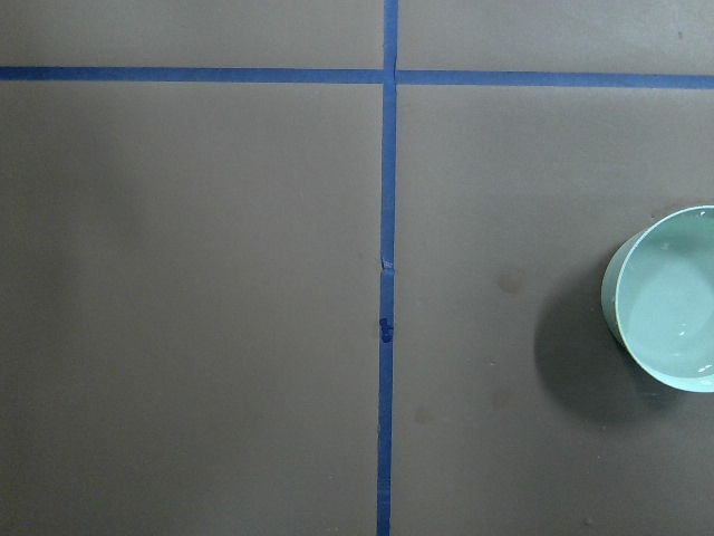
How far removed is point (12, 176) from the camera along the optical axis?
36.7 cm

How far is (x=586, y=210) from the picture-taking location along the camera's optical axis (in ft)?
1.21

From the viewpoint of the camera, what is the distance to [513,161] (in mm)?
368

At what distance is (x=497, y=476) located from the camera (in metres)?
0.38

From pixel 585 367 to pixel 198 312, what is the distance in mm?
282

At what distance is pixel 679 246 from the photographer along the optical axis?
0.36m

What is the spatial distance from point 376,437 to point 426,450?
0.04m

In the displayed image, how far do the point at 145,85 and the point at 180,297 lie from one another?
151mm

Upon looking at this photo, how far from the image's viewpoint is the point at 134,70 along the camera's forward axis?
0.36m

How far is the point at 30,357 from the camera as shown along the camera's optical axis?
373 millimetres

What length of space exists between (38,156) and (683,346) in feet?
1.56

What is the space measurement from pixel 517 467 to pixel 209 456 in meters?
0.22

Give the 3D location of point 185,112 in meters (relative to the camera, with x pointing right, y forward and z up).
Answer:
(-0.121, 0.365, 0.112)

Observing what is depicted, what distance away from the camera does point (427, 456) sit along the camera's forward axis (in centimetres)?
37.8

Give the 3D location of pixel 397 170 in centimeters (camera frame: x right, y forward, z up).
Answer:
(2.8, 36.8, 7.1)

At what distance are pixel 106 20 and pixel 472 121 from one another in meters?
0.27

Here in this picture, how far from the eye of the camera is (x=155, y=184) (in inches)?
14.47

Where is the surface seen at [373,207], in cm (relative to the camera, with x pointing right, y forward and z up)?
(1.1, 36.9, 4.5)
